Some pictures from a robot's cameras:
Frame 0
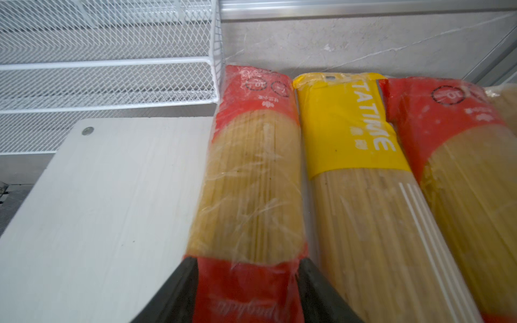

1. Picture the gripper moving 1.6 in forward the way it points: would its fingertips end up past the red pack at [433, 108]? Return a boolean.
false
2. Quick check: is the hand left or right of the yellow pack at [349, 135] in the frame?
left
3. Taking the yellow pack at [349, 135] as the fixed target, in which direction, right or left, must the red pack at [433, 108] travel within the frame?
left
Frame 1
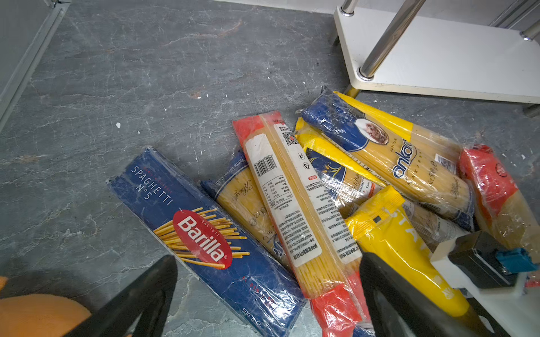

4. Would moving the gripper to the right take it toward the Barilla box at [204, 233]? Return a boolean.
false
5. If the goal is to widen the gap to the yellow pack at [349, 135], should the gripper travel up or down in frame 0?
down
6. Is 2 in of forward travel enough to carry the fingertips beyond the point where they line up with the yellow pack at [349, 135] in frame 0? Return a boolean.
false
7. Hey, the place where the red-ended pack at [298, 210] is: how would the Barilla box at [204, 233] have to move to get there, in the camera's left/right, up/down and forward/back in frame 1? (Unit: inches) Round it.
4 in to the right; 1 in up; 0 in forward
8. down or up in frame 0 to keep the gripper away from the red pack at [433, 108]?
down
